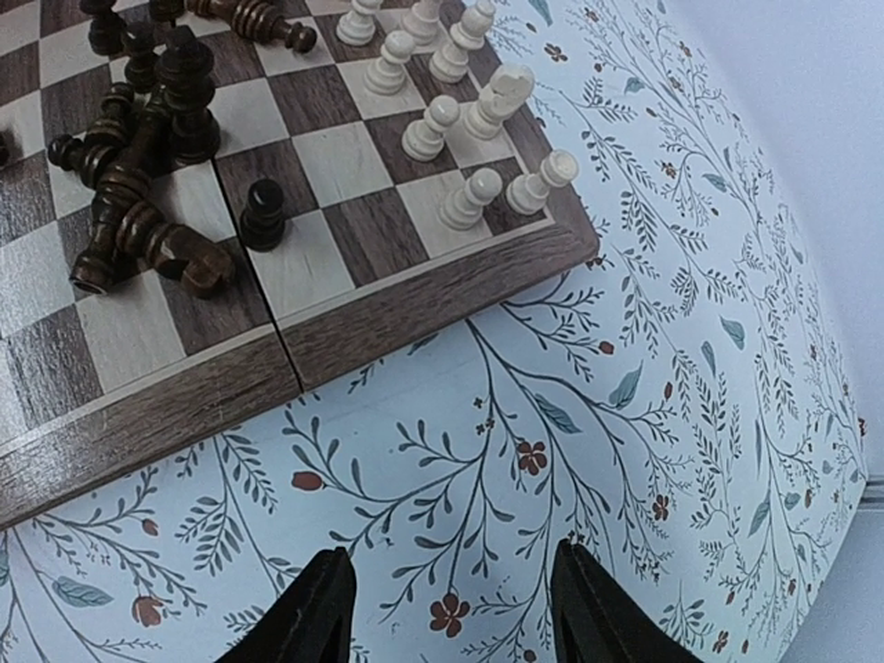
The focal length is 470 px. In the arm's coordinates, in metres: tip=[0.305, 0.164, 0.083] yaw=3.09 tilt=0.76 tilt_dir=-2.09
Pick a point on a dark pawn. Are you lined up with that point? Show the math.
Dark pawn: pixel (263, 224)
Spot straight below the gripper: (367, 515)
Offset right in the image ≈ -0.043 m
Offset up in the image ≈ 0.089 m
Image right, in the arm's axes = (cos(yaw), sin(yaw)) = (cos(3.09), sin(3.09)) = (-0.999, 0.052)
Image up, in the arm's axes = (-sin(yaw), cos(yaw)) = (-0.052, -0.999)
Move = offset right × image right + offset up × image up = -0.043 × (-0.999, 0.052) + 0.089 × (-0.052, -0.999) = (0.038, -0.091) m
Goal = tip + move = (0.305, 0.164) + (0.038, -0.091) = (0.343, 0.073) m
Distance to move = √(0.038² + (-0.091)²) = 0.099 m
Lined up (within 0.02 m)? 0.099 ≥ 0.02, so no
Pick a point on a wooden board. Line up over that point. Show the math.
Wooden board: pixel (118, 379)
Spot straight below the gripper: (367, 515)
Offset right in the image ≈ -0.085 m
Offset up in the image ≈ 0.043 m
Image right, in the arm's axes = (cos(yaw), sin(yaw)) = (cos(3.09), sin(3.09)) = (-0.999, 0.052)
Image up, in the arm's axes = (-sin(yaw), cos(yaw)) = (-0.052, -0.999)
Move = offset right × image right + offset up × image up = -0.085 × (-0.999, 0.052) + 0.043 × (-0.052, -0.999) = (0.083, -0.047) m
Goal = tip + move = (0.305, 0.164) + (0.083, -0.047) = (0.388, 0.117) m
Distance to move = √(0.083² + (-0.047)²) = 0.095 m
Lined up before moving (within 0.02 m)? 0.095 ≥ 0.02, so no
